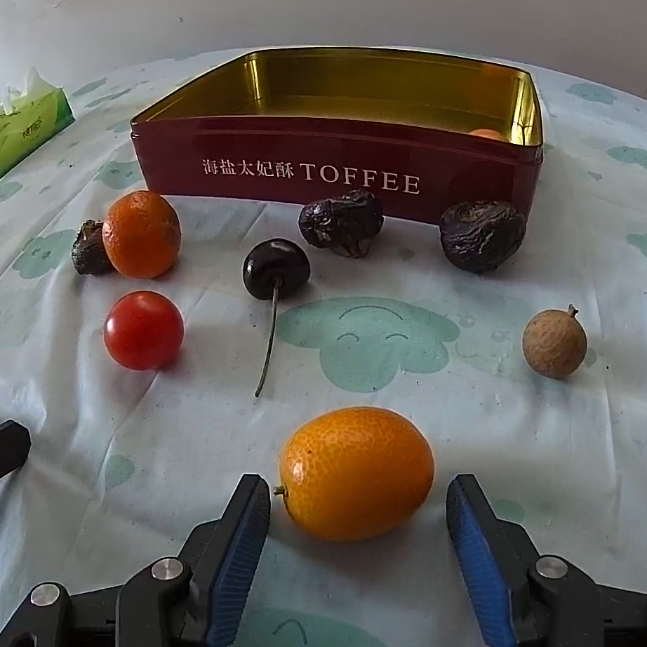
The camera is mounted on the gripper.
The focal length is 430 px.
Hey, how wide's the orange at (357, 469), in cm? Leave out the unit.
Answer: 4.0
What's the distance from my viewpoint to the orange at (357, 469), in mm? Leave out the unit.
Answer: 102
